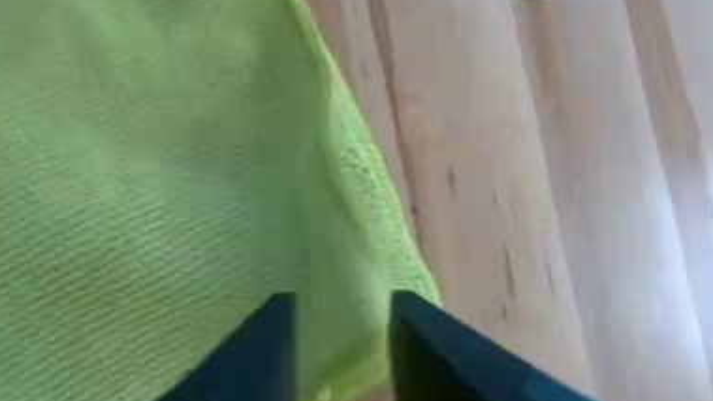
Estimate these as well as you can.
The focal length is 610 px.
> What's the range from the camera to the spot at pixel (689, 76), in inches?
~8.3 in
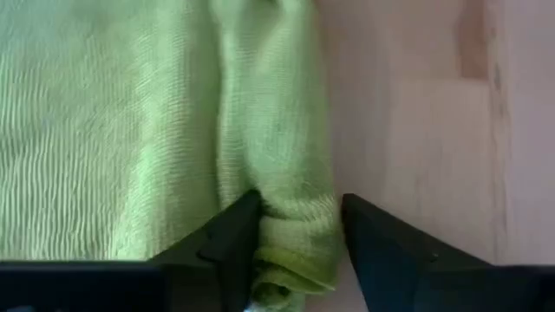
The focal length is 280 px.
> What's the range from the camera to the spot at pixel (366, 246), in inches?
~3.3 in
